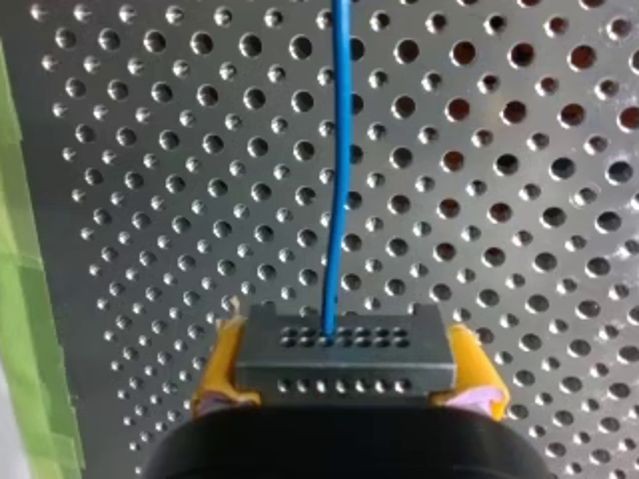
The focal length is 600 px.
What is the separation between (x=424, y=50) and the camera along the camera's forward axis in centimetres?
22.0

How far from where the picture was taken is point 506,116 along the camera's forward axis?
0.737 ft

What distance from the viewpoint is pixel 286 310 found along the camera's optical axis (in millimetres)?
288

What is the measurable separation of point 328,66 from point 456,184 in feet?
0.22

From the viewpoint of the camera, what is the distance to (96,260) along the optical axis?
0.990 ft

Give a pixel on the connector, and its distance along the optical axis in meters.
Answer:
(344, 350), 0.106 meters

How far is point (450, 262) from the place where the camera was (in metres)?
0.26

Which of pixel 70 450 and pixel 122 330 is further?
pixel 70 450

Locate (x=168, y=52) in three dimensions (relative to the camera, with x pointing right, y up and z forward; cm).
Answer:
(-6.0, 7.4, 24.4)

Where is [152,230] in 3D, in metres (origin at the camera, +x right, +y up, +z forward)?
(-0.078, 0.004, 0.285)

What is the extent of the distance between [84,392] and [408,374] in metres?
0.30

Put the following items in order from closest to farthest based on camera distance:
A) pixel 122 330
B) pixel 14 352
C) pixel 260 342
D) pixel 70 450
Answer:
pixel 260 342
pixel 122 330
pixel 14 352
pixel 70 450

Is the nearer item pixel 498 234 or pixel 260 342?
pixel 260 342

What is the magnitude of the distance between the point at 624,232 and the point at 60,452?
34.5 centimetres

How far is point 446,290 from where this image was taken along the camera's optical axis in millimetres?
265

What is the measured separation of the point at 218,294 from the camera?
0.29 m

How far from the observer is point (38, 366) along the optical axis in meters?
0.35

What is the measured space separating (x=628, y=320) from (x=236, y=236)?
17.2 cm
